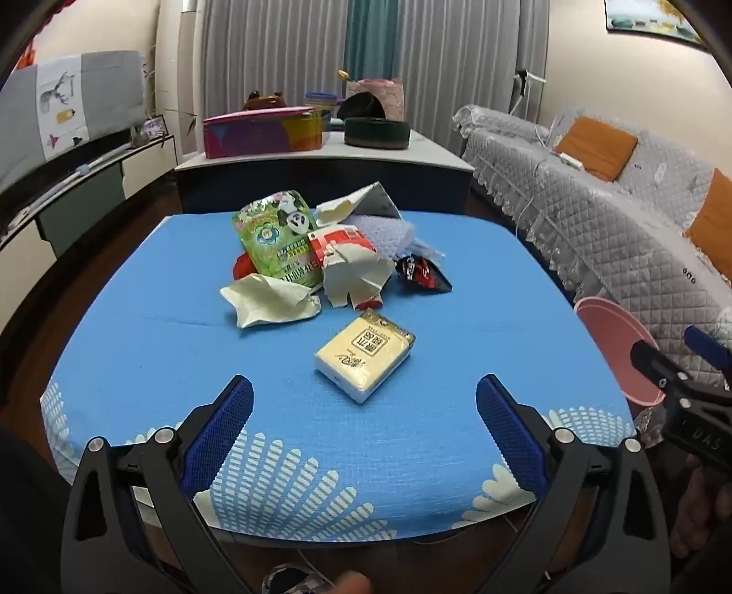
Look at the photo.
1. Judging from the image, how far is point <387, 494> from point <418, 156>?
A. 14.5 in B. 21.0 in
B
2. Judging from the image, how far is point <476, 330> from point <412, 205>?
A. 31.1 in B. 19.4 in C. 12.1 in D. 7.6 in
C
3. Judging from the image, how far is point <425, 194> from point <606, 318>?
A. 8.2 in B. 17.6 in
B
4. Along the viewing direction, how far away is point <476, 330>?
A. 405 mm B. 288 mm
B
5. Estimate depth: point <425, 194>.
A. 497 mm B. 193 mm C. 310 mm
A
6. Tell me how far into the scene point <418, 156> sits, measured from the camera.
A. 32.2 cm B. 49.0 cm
B
